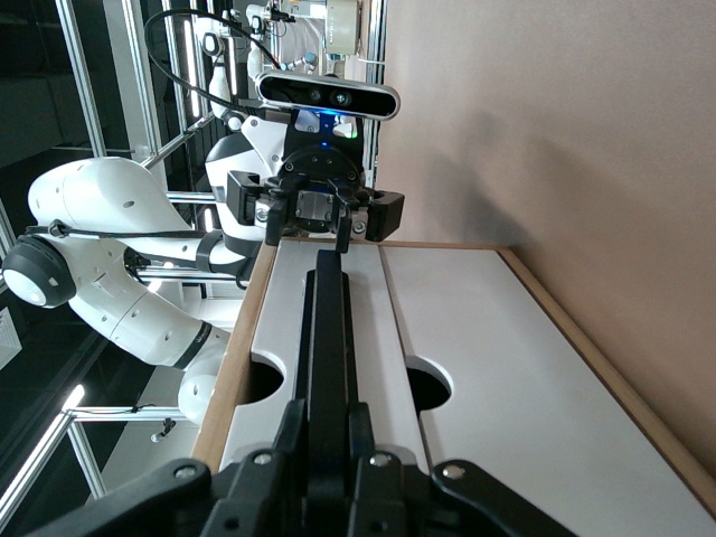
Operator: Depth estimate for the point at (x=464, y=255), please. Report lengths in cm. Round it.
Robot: 34
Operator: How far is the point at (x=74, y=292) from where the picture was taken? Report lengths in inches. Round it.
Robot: 23
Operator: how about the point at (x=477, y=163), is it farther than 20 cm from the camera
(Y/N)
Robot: Y.
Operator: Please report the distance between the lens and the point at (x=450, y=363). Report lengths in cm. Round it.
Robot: 23
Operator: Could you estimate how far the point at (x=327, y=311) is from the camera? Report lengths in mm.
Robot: 209
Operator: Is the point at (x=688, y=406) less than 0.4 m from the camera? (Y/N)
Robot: Y.
